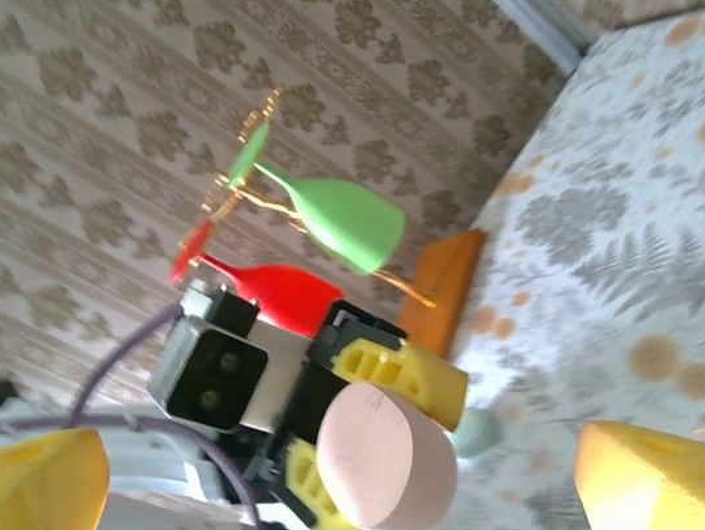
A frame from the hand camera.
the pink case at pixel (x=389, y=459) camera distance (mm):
161
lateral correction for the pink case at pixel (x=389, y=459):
right
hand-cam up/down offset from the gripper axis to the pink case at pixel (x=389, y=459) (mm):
down: 54
